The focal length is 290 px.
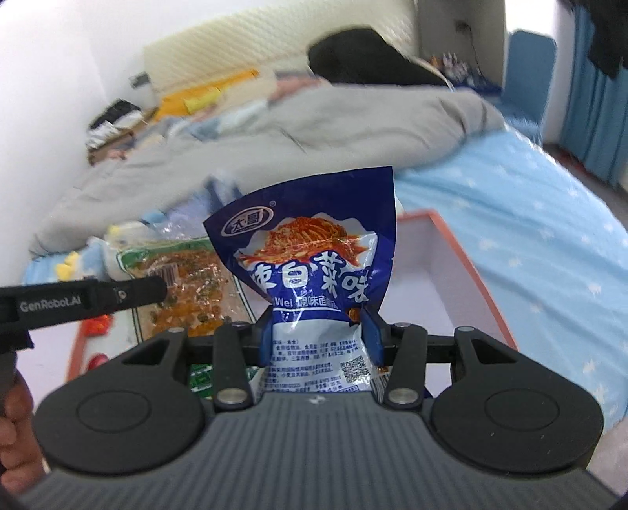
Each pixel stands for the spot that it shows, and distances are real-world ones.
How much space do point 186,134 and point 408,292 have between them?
900mm

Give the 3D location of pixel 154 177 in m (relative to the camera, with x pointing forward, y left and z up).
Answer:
(0.703, 0.455, 0.182)

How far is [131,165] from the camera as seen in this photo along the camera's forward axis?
0.765m

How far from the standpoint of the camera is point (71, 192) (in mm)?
785

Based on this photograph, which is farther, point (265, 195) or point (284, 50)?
point (284, 50)

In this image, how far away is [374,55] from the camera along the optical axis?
908 mm

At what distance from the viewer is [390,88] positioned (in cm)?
80.3

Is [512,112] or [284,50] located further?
[284,50]

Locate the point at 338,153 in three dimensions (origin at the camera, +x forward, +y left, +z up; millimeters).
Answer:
(635, -44, 200)

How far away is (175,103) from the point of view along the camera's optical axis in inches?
56.51

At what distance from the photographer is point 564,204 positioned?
495 mm

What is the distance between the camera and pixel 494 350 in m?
0.070

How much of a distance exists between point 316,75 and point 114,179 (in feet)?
2.986

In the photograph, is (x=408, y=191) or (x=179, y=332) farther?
(x=408, y=191)

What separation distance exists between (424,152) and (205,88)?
4.875 feet

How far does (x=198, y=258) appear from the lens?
0.675 feet

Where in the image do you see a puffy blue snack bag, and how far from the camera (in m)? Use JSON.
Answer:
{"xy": [309, 251], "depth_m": 0.150}

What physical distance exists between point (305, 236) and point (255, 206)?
0.099ft
